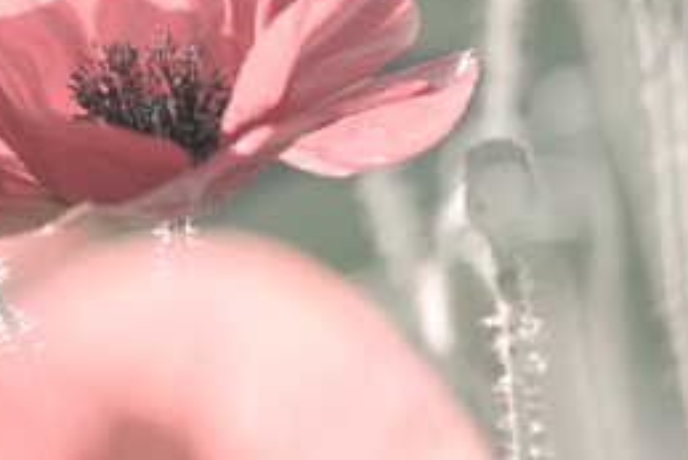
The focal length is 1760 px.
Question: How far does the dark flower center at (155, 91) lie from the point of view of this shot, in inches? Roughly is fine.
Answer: 8

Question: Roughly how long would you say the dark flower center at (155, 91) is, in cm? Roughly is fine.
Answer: 2

